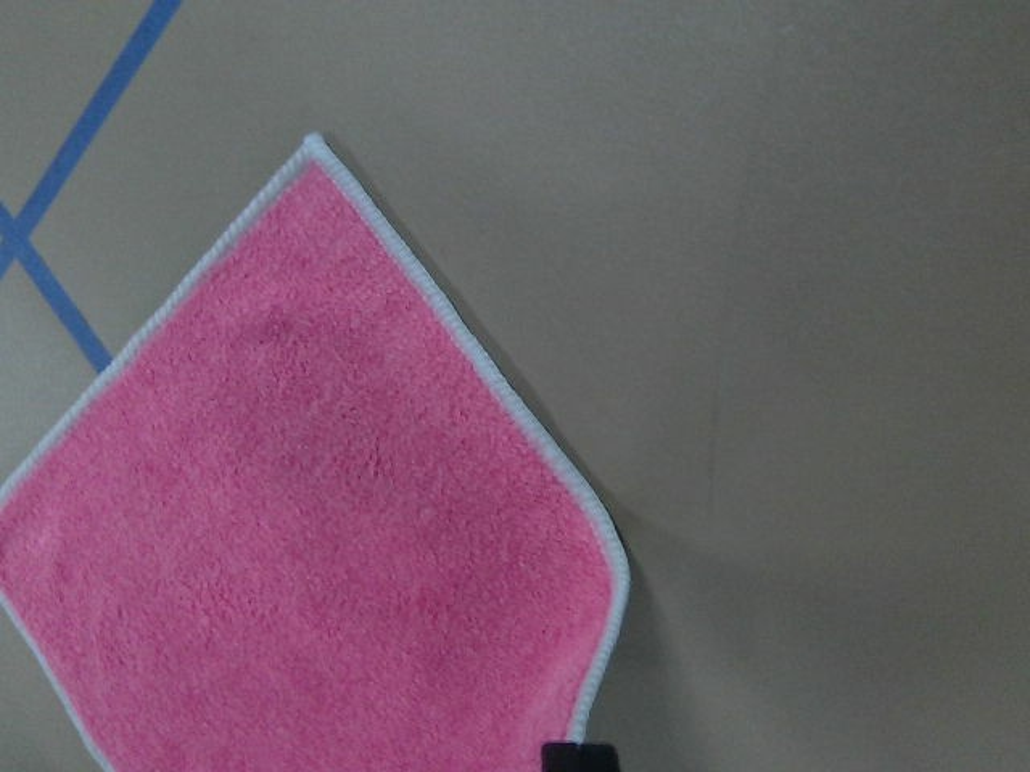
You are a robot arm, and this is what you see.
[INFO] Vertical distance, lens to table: 0.217 meters
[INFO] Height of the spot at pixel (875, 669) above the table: 0.000 meters
